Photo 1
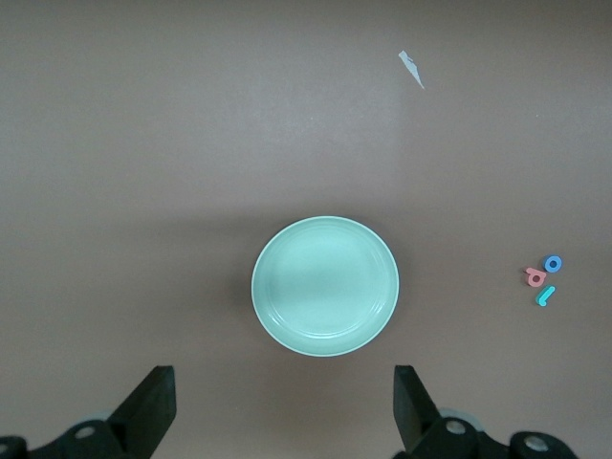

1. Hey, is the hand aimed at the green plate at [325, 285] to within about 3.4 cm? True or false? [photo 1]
False.
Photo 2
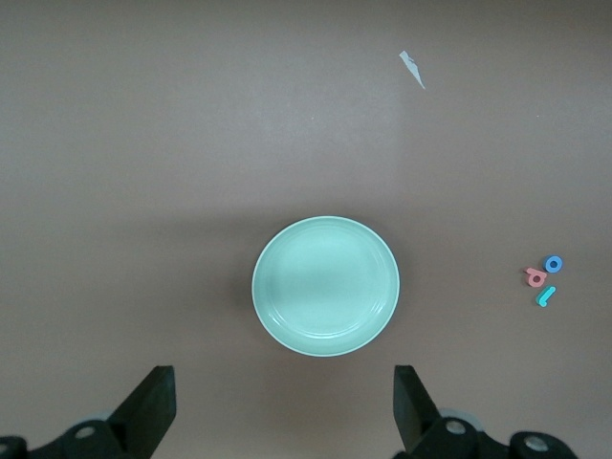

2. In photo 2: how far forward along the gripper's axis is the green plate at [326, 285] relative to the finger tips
35.3 cm.
